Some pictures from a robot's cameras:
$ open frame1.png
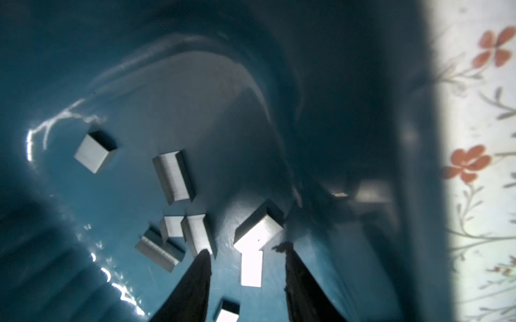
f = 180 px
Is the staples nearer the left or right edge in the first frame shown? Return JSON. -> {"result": "left"}
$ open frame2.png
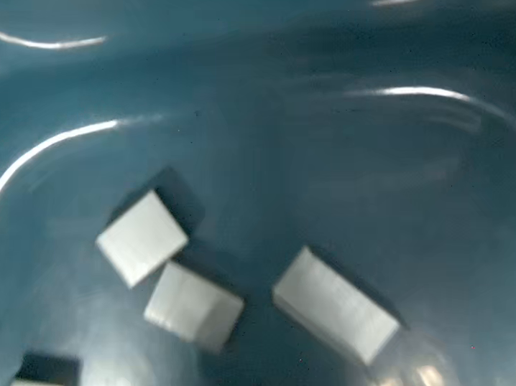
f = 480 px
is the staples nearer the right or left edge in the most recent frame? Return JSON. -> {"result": "left"}
